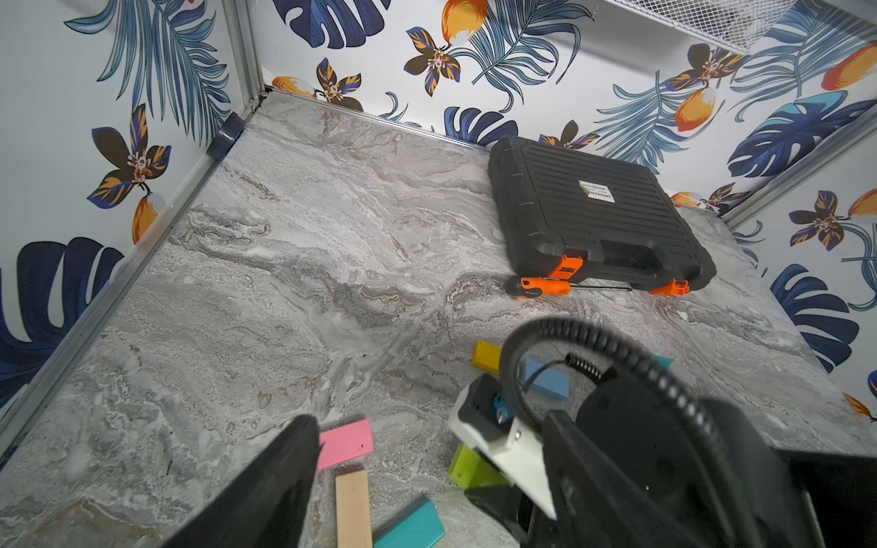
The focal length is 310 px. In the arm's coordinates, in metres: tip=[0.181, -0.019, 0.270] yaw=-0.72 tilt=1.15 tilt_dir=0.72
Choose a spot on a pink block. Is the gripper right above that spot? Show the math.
Pink block: at (343, 444)
Where the gripper would land: (358, 487)
Offset right in the image: about -0.019 m
Offset up in the image: about 0.032 m
Image right, in the arm's axes = (cos(yaw), sin(yaw)) = (cos(-0.72), sin(-0.72)) = (0.752, -0.659)
Image up, in the arm's axes = (-sin(yaw), cos(yaw)) = (0.659, 0.752)
Move = offset right * image right + offset up * image up = -0.019 * (0.752, -0.659) + 0.032 * (0.659, 0.752) = (0.007, 0.037) m
Goal = tip + move = (0.181, -0.019) + (0.007, 0.037) = (0.188, 0.018) m
Distance to move = sqrt(0.007^2 + 0.037^2) = 0.038 m
Lined up (within 0.02 m)? 0.038 >= 0.02, so no
